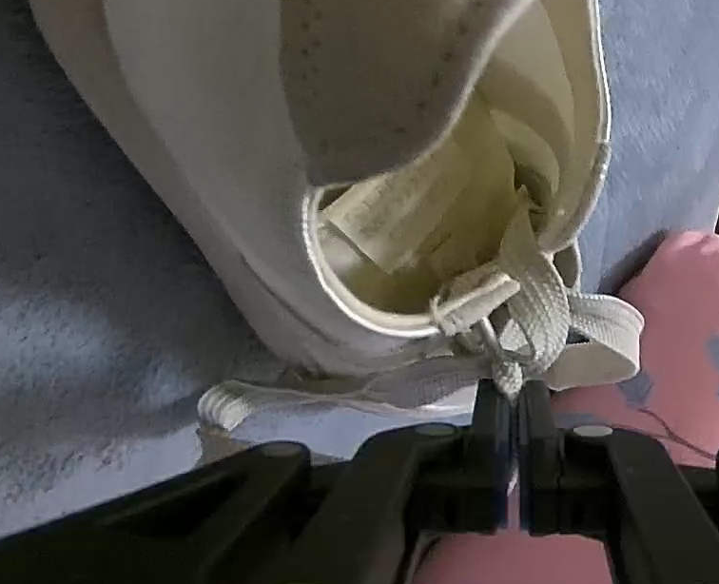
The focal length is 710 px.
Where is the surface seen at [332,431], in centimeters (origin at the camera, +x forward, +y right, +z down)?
(29.2, -1.2, 5.8)

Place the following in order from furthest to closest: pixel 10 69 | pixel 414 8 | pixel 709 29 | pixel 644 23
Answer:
1. pixel 709 29
2. pixel 644 23
3. pixel 10 69
4. pixel 414 8

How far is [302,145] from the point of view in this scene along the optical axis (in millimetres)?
81

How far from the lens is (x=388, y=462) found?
9.9cm

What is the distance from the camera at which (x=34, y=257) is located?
0.505ft

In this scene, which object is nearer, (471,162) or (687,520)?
(687,520)

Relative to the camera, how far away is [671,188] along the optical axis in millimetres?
427

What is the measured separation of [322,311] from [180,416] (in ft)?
0.394

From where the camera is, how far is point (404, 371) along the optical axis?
161mm

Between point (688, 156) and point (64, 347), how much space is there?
1.291 ft

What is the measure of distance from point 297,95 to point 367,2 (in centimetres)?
1.4

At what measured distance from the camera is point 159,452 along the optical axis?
225 mm

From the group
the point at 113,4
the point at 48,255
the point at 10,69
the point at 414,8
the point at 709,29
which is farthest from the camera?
the point at 709,29

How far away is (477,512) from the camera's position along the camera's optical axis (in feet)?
0.339

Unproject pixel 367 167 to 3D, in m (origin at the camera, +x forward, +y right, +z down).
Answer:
(0.078, 0.001, -0.014)

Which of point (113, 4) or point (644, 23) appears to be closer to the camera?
point (113, 4)

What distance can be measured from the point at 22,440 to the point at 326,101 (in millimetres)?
152

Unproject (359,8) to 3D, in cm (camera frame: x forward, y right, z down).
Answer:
(6.9, -0.1, -2.9)

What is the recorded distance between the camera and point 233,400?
20.9cm

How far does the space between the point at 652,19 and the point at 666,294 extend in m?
0.183

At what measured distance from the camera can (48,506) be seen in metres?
0.199

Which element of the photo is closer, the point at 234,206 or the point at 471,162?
the point at 234,206
